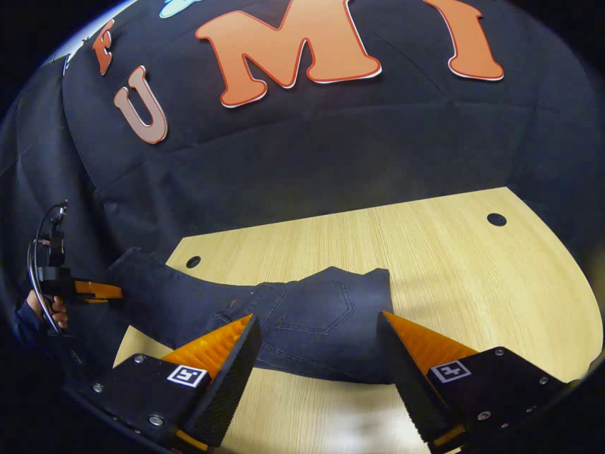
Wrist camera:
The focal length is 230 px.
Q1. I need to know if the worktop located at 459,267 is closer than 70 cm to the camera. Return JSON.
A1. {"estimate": true}

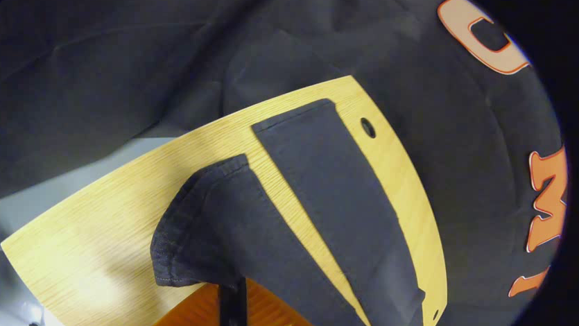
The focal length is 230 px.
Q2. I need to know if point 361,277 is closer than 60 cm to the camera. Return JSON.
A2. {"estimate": true}

